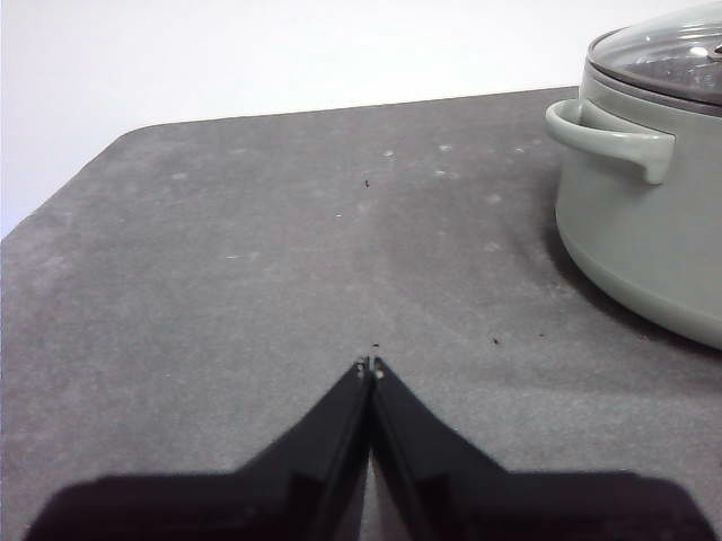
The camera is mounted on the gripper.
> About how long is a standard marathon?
A standard marathon is about 42.2 kilometres long.
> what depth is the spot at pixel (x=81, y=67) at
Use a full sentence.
Looking through the camera, the spot at pixel (x=81, y=67) is about 69.4 cm away.
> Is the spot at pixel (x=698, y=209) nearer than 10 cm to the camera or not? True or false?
False.
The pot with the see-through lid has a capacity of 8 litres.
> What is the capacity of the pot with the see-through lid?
8 litres
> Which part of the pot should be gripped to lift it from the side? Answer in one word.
Handle
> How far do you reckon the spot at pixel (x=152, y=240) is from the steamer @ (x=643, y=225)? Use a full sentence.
In the real scene, the spot at pixel (x=152, y=240) and the steamer @ (x=643, y=225) are separated by 38.1 cm, point to point.
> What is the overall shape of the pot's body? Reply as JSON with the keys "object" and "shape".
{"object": "pot", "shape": "round"}
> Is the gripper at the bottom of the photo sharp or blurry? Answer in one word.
Blurry
